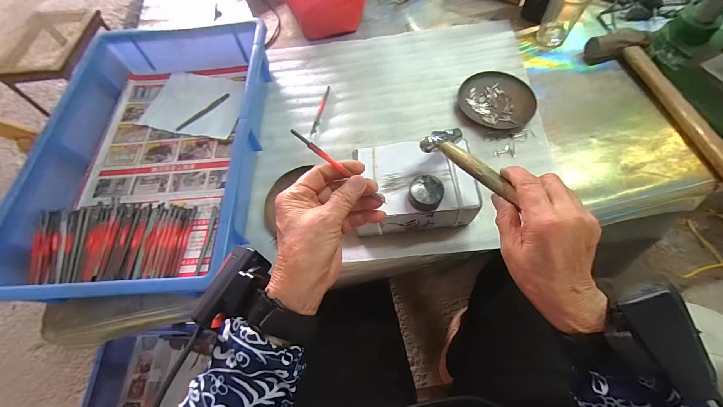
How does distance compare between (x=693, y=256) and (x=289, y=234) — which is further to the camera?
(x=693, y=256)

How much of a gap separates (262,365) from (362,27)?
1.950ft

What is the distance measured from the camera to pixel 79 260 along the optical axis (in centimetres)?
37.7

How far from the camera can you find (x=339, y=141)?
46.5 centimetres

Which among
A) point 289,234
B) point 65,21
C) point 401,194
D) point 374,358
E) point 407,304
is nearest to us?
point 289,234

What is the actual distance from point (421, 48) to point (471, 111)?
0.544 ft

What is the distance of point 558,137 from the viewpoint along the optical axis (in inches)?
17.79

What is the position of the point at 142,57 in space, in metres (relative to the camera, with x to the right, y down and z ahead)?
(-0.382, -0.254, 0.529)

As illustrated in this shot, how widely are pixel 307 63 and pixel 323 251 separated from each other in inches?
17.08

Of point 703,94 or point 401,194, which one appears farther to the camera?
point 703,94

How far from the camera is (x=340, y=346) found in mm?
397

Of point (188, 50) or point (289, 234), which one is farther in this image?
point (188, 50)

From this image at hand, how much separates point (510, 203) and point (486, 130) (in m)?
0.212

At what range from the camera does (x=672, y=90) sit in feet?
1.465

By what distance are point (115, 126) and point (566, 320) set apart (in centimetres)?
66.0

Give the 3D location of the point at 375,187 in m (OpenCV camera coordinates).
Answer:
(0.013, -0.015, 0.287)

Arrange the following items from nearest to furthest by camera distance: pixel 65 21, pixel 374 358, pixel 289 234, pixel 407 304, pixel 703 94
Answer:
pixel 289 234 → pixel 374 358 → pixel 703 94 → pixel 407 304 → pixel 65 21

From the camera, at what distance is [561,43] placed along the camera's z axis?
53.5 cm

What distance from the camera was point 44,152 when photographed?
39.7 centimetres

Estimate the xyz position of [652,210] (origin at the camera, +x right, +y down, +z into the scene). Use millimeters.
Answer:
(406, 10, 423)

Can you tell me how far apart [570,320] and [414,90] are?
0.387 m

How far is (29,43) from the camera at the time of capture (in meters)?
1.036

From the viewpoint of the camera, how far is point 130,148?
480 mm
